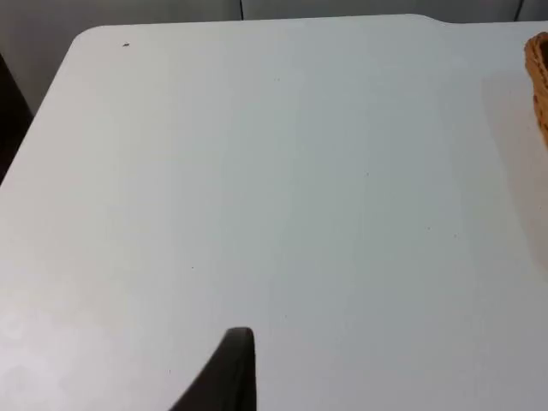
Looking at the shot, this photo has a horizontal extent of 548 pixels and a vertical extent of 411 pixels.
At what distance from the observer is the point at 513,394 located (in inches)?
14.68

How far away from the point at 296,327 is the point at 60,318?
18.3 centimetres

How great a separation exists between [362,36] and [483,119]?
7.91 inches

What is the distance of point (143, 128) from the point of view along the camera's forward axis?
56.9 cm

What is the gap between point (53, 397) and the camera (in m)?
0.37

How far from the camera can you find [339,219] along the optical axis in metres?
0.48

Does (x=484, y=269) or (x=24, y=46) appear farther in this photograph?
(x=24, y=46)

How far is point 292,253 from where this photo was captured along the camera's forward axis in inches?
17.98

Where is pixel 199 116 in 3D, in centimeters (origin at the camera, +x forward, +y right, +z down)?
(58.1, -8.6, -10.8)

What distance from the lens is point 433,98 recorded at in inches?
22.87

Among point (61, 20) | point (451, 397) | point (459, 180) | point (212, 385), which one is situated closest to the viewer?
point (212, 385)

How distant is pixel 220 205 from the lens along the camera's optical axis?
0.49m

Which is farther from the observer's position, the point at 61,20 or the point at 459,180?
the point at 61,20

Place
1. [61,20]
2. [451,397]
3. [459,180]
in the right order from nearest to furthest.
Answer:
1. [451,397]
2. [459,180]
3. [61,20]

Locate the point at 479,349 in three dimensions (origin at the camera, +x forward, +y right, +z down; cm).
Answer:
(39.6, 15.1, 10.1)

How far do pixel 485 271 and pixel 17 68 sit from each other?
0.79 meters

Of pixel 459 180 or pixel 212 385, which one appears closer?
pixel 212 385

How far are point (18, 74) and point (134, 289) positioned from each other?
2.020 ft

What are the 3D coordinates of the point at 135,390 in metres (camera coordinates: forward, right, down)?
(0.372, -0.099, 0.123)

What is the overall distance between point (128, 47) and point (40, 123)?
0.16 meters

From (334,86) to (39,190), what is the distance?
333 mm

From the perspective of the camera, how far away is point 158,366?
38.6 centimetres

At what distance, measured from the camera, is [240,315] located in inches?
16.45
